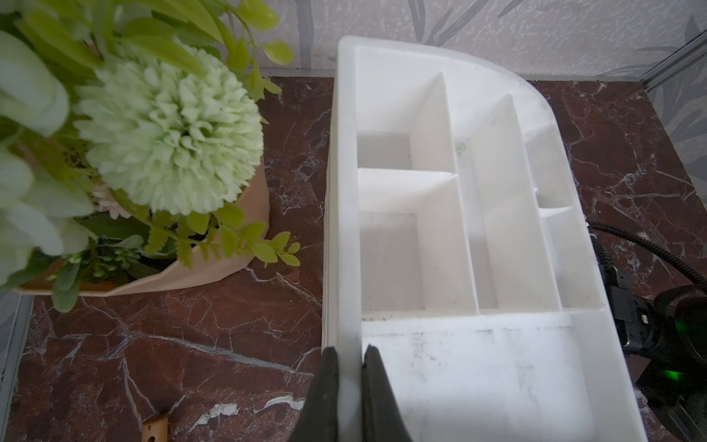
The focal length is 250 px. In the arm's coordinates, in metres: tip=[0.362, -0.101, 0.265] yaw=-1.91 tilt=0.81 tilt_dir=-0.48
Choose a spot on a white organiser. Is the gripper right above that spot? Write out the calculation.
White organiser: pixel (462, 280)
Spot straight below the gripper: (352, 359)
Error right in the picture ≈ 0.059 m
Error up in the picture ≈ 0.030 m
Picture right, in the arm's axes = (cos(yaw), sin(yaw)) = (cos(-1.91), sin(-1.91)) = (-0.333, -0.943)
Picture up, in the arm's axes = (-sin(yaw), cos(yaw)) = (0.943, -0.333)
Move = error right × picture right + error up × picture up = 0.059 × (-0.333, -0.943) + 0.030 × (0.943, -0.333) = (0.009, -0.066) m
New position = tip + move = (0.362, -0.101) + (0.009, -0.066) = (0.371, -0.167) m
Distance to move = √(0.009² + (-0.066)²) = 0.067 m
Lined up (within 0.02 m)? 0.067 ≥ 0.02, so no
